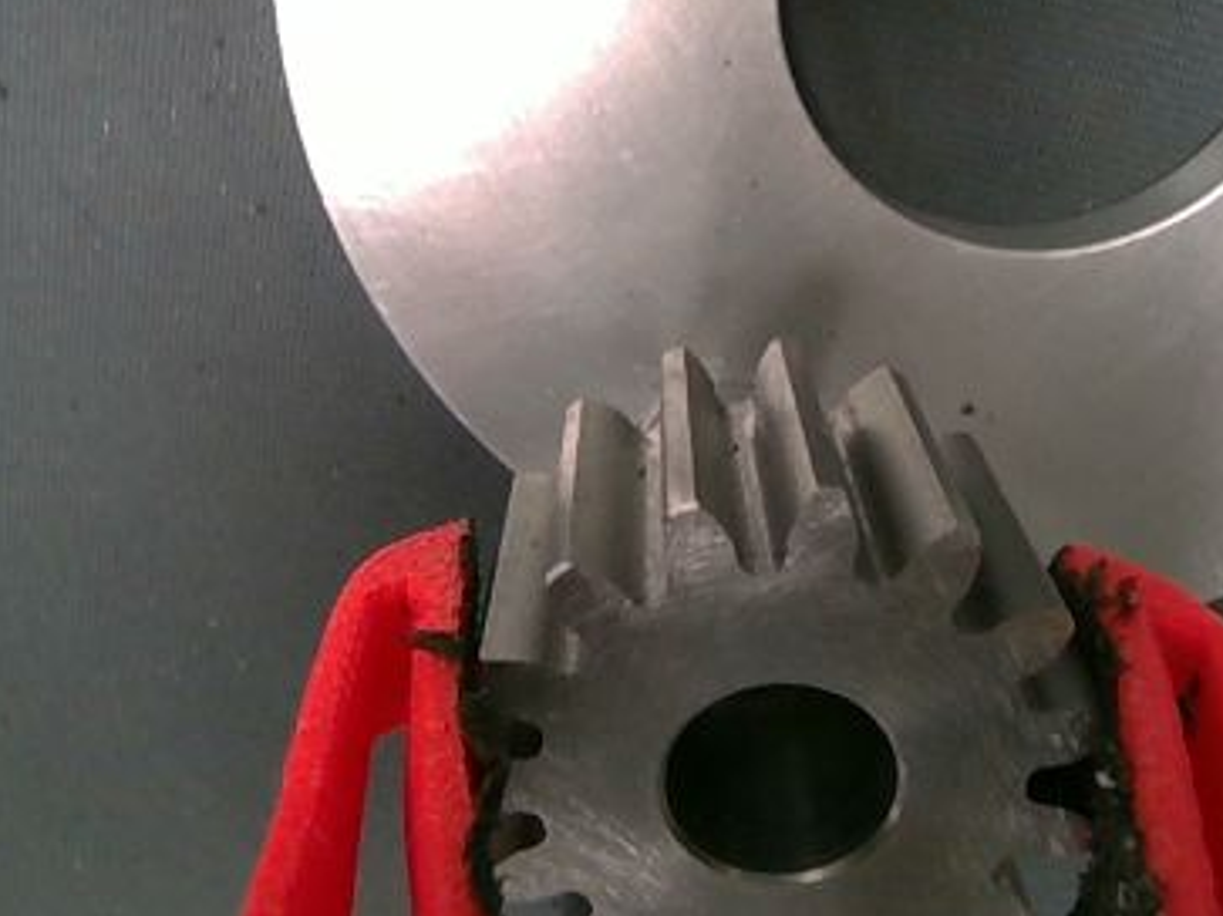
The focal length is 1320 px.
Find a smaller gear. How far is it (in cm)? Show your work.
Location: (776, 772)
Endpoints: (490, 706), (1071, 666)
Size in the image = sqrt((1071 - 490)^2 + (706 - 666)^2) = 582 px
Physical size ≈ 3.7 cm
Depth = focal length * physical size / size in the image = 1320 * 3.7 / 582 = 8.4 cm
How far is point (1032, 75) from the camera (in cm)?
12.6
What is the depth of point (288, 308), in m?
0.132
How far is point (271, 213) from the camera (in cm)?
12.8
